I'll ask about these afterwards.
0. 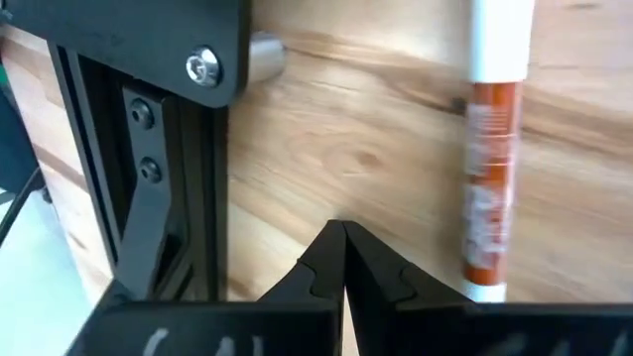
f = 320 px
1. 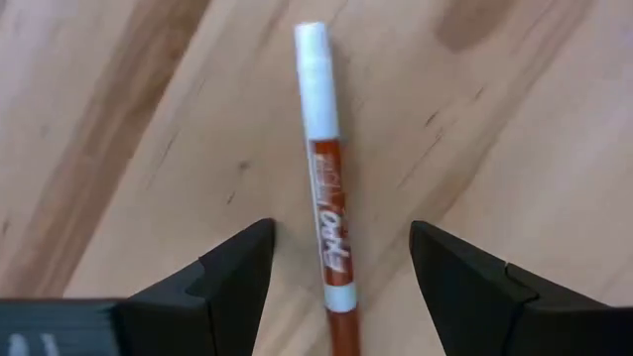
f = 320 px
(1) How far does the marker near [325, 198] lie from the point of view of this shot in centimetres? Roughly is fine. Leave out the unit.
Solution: 10
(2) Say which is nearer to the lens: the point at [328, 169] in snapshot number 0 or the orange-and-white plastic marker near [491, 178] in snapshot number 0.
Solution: orange-and-white plastic marker near [491, 178] in snapshot number 0
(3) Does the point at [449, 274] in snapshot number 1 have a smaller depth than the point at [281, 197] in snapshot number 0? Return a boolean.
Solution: true
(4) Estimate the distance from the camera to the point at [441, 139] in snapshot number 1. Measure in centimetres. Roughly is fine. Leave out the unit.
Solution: 11
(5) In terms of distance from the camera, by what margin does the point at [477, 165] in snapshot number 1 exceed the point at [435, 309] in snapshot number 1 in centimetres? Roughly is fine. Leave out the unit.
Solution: 2
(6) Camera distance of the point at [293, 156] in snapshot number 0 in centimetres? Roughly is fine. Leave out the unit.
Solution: 11
